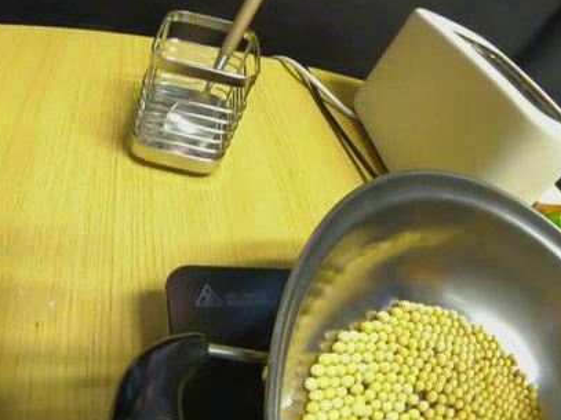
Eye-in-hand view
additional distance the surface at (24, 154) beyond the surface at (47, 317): 74 mm.
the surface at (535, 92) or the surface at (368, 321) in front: The surface at (368, 321).
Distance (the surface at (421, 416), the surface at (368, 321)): 68 mm.
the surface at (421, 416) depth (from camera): 203 mm.
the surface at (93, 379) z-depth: 199 mm.
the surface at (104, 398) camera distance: 195 mm.
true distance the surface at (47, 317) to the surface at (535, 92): 456 mm.
